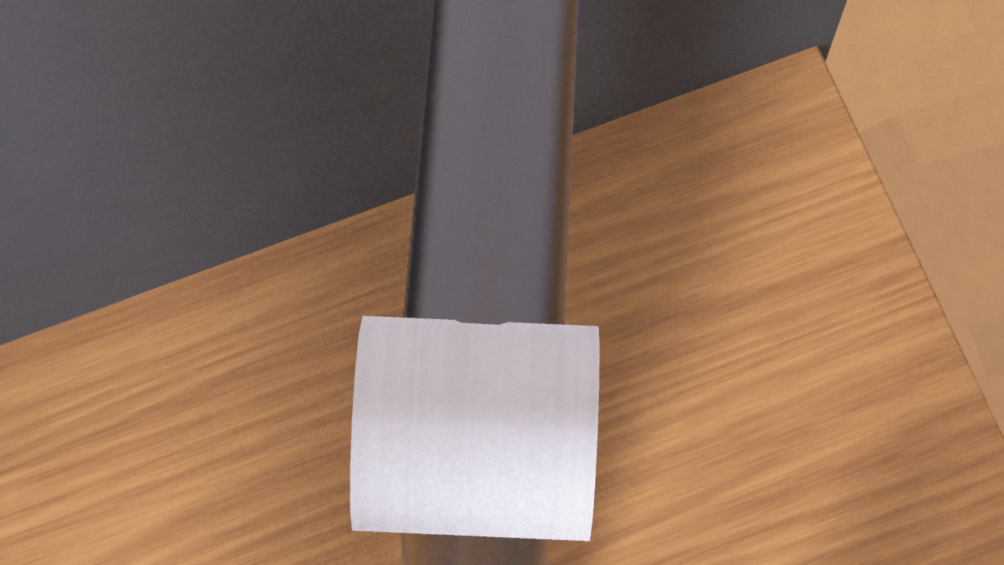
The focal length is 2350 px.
Q1. Depth ordering question: the point at (608, 396) in front of the point at (545, 495) relative to the camera? (yes/no)
A1. no

Q2. depth from camera for the point at (741, 543)
Report lengths in centimeters.
A2. The point at (741, 543) sits about 134 cm away.

Q3. Is it the point at (460, 208) or the point at (987, 257) that's closer to the camera?
A3. The point at (460, 208) is nearer.

Q4. does the camera sit more than 300 cm from the point at (599, 485)
(yes/no)
A4. no

Q5. I'd like the distance from the camera to the point at (57, 469). Report lengths in centimeters.
A5. 135 cm.

Q6. Tell me how far it is between the point at (460, 208) and the point at (608, 396). Report lengths in centimeters.
A6. They're about 69 cm apart.

